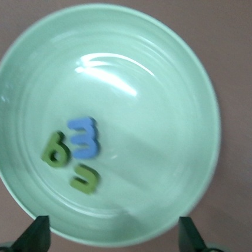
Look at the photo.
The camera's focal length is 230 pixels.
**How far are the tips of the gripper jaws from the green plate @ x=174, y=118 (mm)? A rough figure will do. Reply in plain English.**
Close to 102 mm.

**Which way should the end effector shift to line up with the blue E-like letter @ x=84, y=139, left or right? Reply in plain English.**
Left, I think.

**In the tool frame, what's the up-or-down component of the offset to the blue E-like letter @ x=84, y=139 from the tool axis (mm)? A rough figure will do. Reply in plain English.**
Moving 62 mm up aligns it.

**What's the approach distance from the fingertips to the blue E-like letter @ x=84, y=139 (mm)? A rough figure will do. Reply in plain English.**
50 mm ahead.

